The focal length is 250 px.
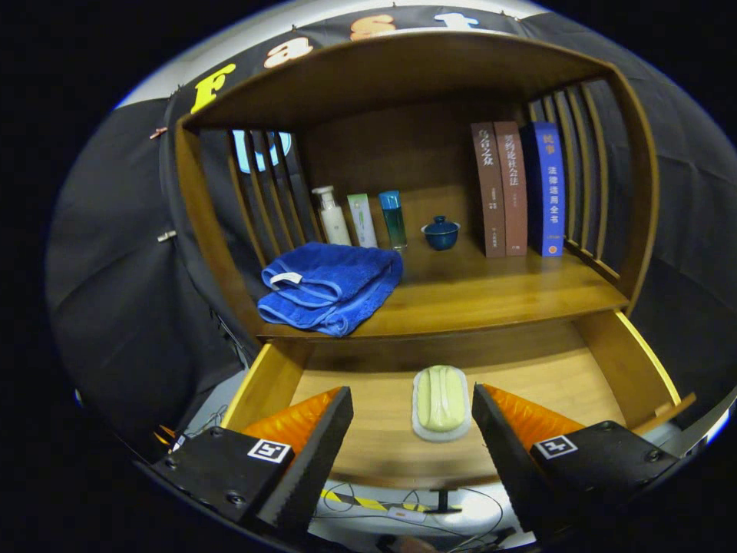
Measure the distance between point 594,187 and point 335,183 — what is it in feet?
1.703

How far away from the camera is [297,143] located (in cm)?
49.4

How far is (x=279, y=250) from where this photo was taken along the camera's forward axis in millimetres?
428

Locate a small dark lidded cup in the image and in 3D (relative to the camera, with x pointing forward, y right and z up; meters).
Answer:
(441, 232), at (0.431, 0.129, 0.092)

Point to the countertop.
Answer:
(484, 296)

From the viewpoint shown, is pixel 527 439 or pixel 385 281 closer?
pixel 527 439

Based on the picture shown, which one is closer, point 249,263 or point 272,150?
point 272,150

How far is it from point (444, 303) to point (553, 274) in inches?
6.95

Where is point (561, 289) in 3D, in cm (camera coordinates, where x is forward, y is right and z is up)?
(26.0, 25.2, -1.8)

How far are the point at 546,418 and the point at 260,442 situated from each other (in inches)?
4.63

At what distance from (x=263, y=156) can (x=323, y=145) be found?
0.171 m

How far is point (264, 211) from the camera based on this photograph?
1.284ft

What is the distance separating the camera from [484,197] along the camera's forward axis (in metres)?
0.348

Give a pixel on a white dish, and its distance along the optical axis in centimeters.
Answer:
(442, 436), 23.0 centimeters

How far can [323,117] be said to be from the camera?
1.431 feet

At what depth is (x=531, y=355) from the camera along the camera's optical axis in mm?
303

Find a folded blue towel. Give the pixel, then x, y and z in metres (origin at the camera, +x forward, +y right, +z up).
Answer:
[329,286], at (0.318, -0.050, -0.014)

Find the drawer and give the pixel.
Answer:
(638, 361)

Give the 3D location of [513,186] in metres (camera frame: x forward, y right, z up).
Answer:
(0.320, 0.218, 0.166)

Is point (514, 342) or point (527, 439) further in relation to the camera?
point (514, 342)

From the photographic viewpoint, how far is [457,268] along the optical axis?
1.275 ft

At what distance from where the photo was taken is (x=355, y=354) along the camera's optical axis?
41.8 cm
